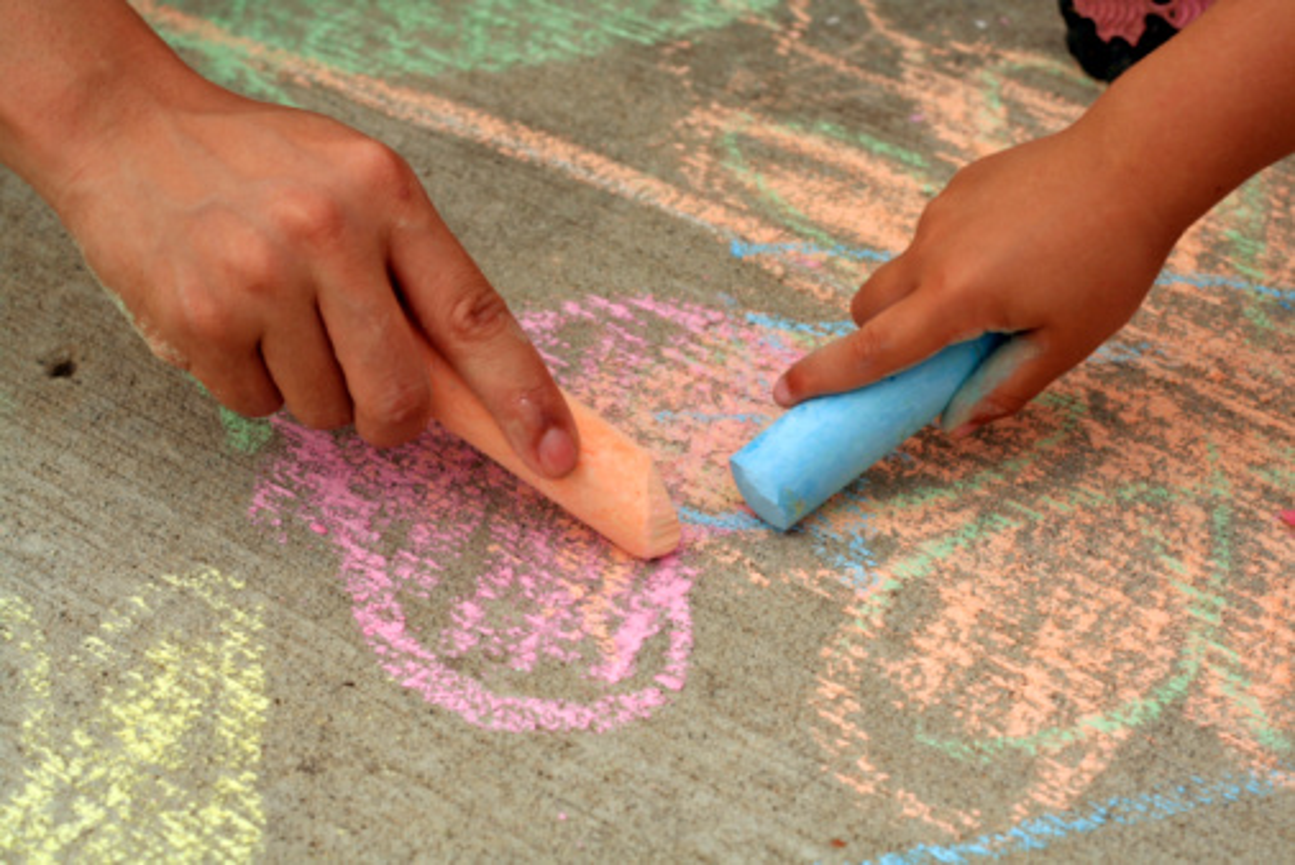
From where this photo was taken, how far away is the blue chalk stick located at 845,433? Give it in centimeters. 51
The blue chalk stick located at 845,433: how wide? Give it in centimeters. 2
